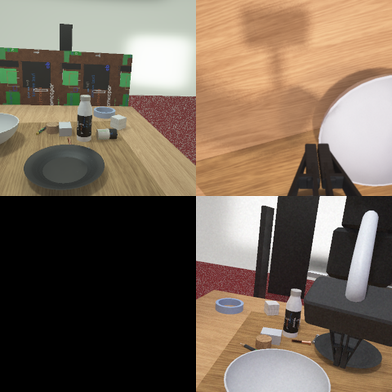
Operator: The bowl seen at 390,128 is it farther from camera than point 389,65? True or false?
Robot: True.
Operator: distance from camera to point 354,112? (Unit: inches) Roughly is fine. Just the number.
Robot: 11
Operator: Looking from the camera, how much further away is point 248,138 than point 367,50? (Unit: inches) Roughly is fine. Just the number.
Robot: 3
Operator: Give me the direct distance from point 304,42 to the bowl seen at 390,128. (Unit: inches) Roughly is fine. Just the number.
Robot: 8
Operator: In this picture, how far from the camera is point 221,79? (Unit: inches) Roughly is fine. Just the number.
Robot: 11
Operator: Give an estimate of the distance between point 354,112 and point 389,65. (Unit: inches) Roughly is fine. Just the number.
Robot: 3
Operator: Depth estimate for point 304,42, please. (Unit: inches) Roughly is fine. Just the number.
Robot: 10
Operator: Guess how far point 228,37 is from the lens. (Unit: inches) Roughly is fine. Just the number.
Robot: 10
